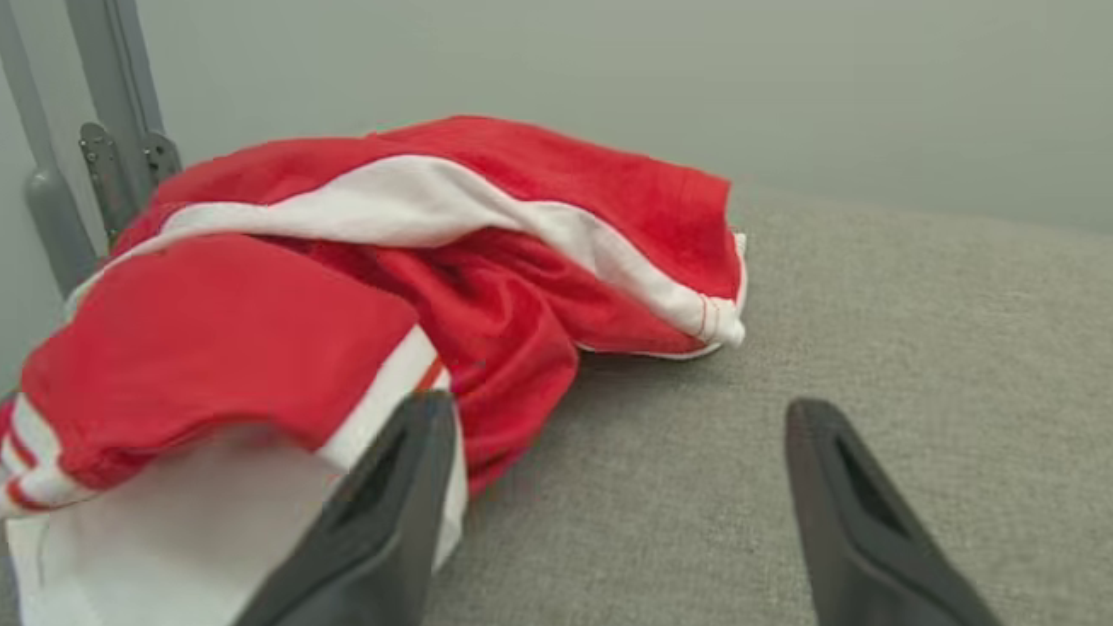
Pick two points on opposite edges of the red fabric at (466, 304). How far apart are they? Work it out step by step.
Physical size ≈ 20.6 cm
Edges: (66, 322), (739, 292)
Apparent size = √((739 − 66)² + (322 − 292)²) = 674 px
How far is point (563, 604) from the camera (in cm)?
22.5
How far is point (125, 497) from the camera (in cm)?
19.6
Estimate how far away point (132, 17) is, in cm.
68.0
